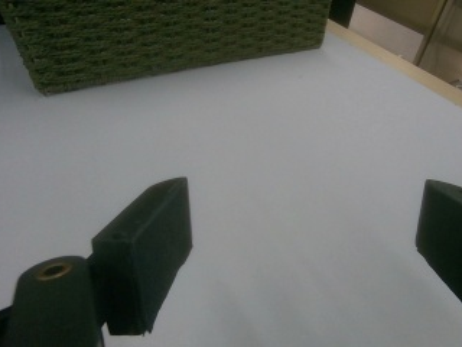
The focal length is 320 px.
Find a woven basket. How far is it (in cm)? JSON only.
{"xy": [91, 42], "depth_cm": 31.2}
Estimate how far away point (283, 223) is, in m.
0.236
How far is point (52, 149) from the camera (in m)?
0.264
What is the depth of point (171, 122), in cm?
30.9
